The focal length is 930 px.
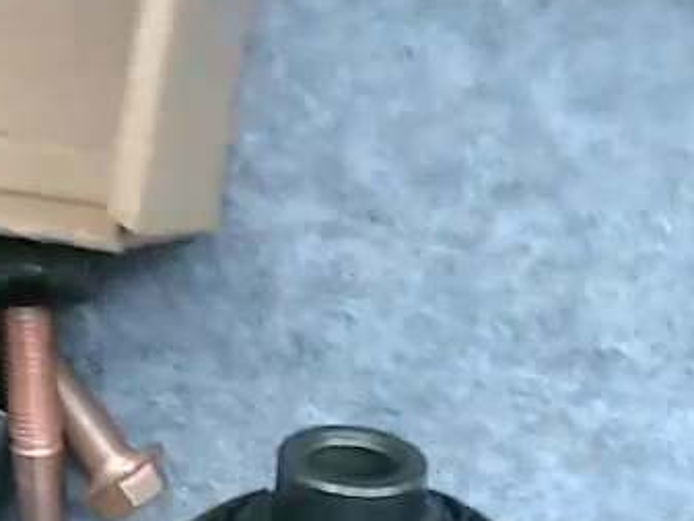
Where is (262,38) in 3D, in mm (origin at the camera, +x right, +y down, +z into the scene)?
(-16, -43, 188)

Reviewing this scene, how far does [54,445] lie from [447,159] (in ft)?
0.313

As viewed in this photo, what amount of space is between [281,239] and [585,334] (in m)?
0.065

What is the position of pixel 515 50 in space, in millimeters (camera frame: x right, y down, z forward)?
(33, -41, 184)

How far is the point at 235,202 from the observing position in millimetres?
191

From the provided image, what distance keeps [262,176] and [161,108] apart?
0.172 feet

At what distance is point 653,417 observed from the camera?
0.188 m

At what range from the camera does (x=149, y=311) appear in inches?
7.64

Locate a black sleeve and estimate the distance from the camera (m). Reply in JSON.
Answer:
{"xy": [349, 517], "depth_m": 0.108}

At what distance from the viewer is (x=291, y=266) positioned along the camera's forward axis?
191mm

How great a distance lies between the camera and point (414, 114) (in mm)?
186

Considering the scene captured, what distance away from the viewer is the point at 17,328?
17.6 centimetres

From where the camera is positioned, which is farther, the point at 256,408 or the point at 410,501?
the point at 256,408

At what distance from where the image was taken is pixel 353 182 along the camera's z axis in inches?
7.42

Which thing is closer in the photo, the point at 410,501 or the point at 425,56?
the point at 410,501

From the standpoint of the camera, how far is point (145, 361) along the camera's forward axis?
0.640 ft

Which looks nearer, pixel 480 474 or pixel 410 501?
pixel 410 501

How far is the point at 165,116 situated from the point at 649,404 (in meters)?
0.112
